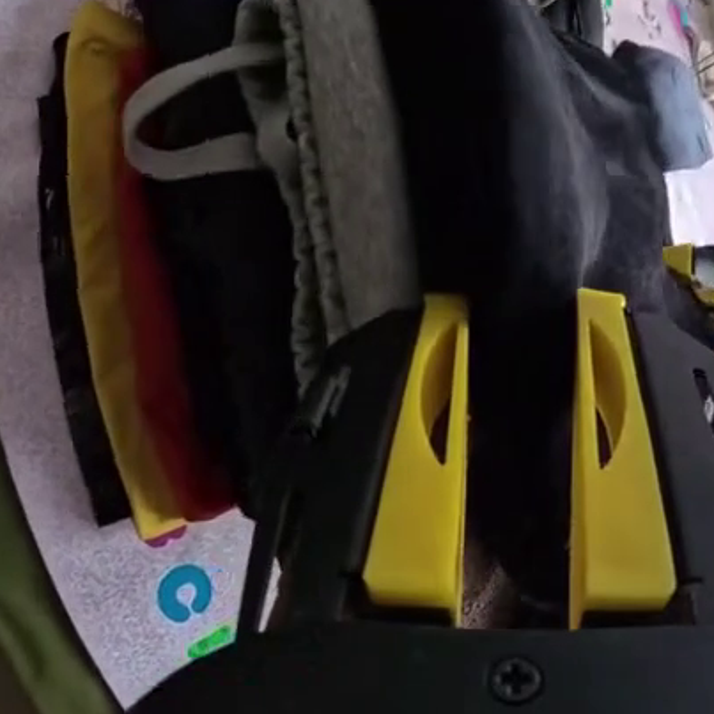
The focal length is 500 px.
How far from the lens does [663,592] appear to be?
0.056 metres

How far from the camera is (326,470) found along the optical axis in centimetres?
8.5

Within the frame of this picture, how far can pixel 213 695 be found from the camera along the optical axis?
54 mm

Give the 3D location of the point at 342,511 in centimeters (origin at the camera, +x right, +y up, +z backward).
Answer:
(-0.3, -2.4, -7.8)

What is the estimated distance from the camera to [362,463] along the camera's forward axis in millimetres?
84

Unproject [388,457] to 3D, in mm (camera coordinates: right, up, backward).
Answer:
(5, -17, -85)

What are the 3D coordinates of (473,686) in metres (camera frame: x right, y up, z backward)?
(0.011, -0.038, -0.049)

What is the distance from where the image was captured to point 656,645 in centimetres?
4.6

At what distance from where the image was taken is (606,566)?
2.44 inches

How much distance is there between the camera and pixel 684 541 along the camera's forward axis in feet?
0.198

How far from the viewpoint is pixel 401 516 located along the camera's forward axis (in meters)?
0.076

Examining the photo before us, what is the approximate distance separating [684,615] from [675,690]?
0.052ft

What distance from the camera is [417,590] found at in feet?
0.220
